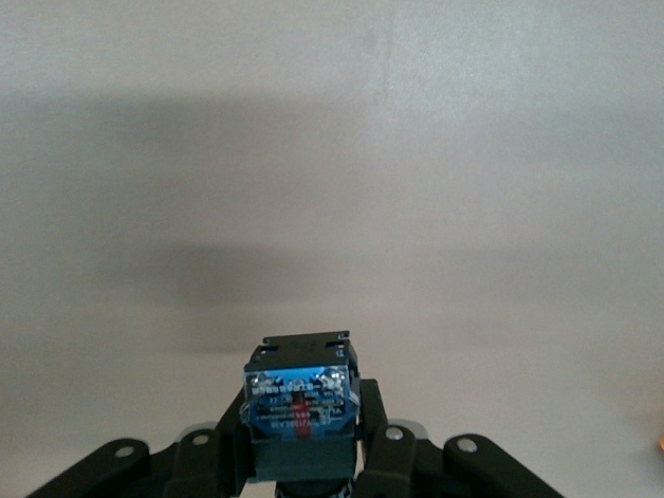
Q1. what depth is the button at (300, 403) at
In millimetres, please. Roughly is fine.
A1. 120

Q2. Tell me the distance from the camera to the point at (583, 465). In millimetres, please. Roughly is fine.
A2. 354

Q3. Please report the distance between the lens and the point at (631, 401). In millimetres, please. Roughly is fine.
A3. 330

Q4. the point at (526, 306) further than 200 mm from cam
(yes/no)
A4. yes

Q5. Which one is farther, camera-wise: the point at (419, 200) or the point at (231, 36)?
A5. point at (419, 200)

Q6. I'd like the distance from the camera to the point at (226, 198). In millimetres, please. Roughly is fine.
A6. 256

